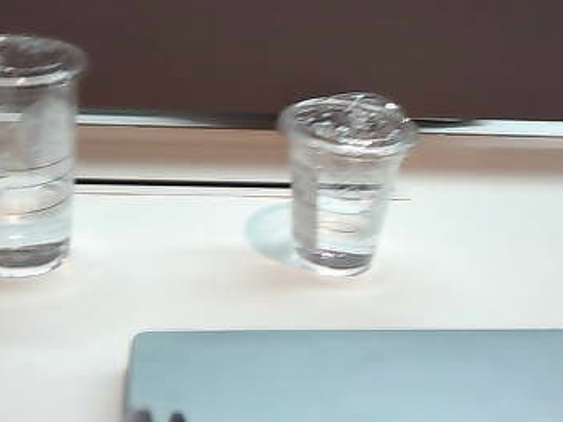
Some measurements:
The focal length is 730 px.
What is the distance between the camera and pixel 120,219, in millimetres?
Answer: About 576 millimetres.
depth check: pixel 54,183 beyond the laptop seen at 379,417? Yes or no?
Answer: Yes.
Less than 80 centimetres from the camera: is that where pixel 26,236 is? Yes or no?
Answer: Yes.
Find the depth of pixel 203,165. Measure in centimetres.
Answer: About 67.8 centimetres.
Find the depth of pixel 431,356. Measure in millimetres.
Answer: About 430 millimetres.
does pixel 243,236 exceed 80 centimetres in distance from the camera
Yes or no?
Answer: No.
